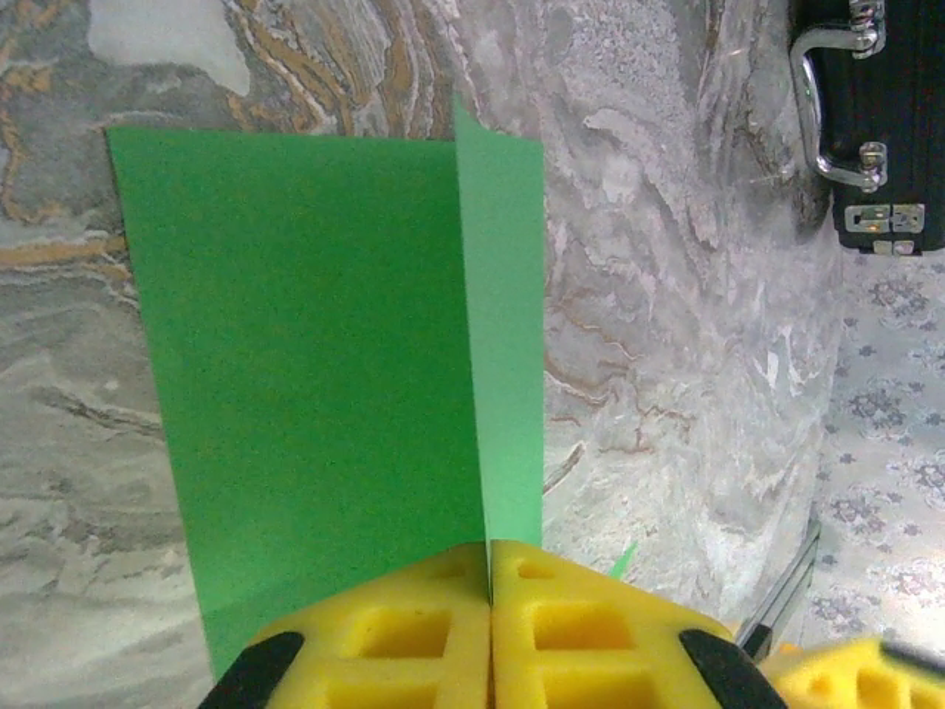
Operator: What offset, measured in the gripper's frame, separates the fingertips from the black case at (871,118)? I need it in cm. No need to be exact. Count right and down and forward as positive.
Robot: (20, -5, 26)
